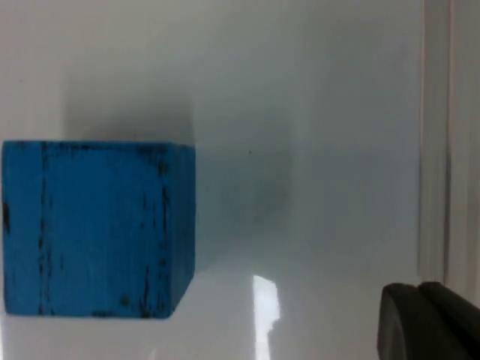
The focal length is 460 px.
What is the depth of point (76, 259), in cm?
14.0
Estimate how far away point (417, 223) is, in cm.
18.3
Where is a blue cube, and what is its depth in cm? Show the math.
Position in the image: (98, 229)
Opposite edges: (96, 316), (99, 141)
Size in pixels = √((99 - 96)² + (316 - 141)²) = 175 px
True size ≈ 5.3 cm
Distance = focal length × true size / size in pixels = 460 × 5.3 / 175 = 13.9 cm
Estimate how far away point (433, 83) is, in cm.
18.0
